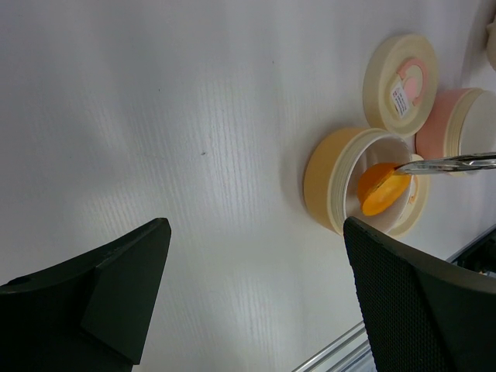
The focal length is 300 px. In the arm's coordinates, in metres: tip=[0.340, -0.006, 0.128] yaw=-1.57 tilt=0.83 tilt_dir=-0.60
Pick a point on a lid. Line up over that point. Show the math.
Lid: at (401, 75)
Spot straight below the gripper: (181, 185)
Error right in the image ~ 0.251 m
Error up in the image ~ 0.098 m
Image right, in the arm's axes = (cos(yaw), sin(yaw)) = (cos(-1.57), sin(-1.57)) = (0.001, -1.000)
Image up, in the arm's axes = (-sin(yaw), cos(yaw)) = (1.000, 0.001)
Move = error right * image right + error up * image up = 0.251 * (0.001, -1.000) + 0.098 * (1.000, 0.001) = (0.098, -0.251) m
New position = tip + move = (0.340, -0.006) + (0.098, -0.251) = (0.438, -0.257) m
Length of the move = sqrt(0.098**2 + (-0.251)**2) = 0.269 m
Lined up before the move (within 0.02 m)? 0.269 >= 0.02, so no
